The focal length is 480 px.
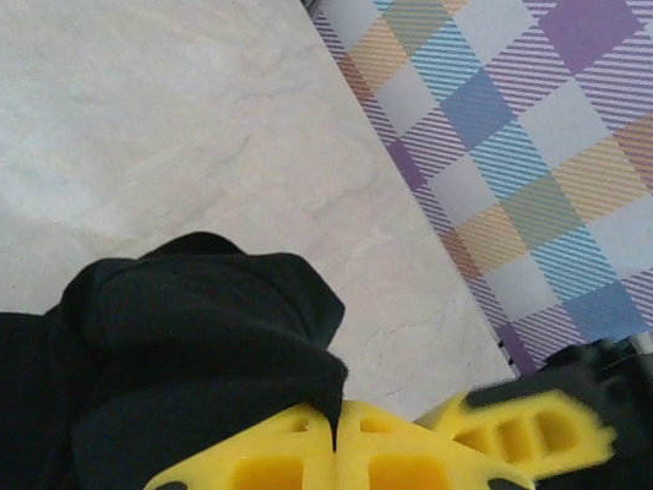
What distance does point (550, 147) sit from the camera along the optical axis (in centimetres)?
65.2

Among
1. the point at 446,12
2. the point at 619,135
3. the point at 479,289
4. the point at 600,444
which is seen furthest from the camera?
the point at 479,289

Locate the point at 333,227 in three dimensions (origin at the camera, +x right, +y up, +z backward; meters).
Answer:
(0.009, 0.022, -0.594)

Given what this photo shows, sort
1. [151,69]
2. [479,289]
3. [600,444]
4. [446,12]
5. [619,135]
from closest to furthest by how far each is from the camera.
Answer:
[600,444] < [151,69] < [619,135] < [446,12] < [479,289]

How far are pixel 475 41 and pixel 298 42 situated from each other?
259mm

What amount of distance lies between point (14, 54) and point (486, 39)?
0.57 meters

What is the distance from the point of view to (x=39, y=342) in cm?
31.7

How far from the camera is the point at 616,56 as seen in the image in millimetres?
574

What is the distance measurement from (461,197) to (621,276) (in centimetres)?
24.9

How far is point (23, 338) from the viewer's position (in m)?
0.32

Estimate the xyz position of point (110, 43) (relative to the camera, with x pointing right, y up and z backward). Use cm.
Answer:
(-23.0, 21.5, -51.3)

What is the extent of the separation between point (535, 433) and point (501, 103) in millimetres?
635

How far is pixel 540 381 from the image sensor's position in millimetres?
134

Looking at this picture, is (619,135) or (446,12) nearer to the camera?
(619,135)

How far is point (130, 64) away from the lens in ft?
1.69

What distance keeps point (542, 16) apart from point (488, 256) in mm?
345

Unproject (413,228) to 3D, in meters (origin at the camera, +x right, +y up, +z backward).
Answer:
(0.125, 0.024, -0.692)

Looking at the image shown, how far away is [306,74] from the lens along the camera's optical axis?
702 mm

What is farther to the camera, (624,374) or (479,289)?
(479,289)

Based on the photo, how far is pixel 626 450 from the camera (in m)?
0.13

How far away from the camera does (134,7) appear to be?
1.821 feet

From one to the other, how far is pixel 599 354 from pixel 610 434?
0.04m
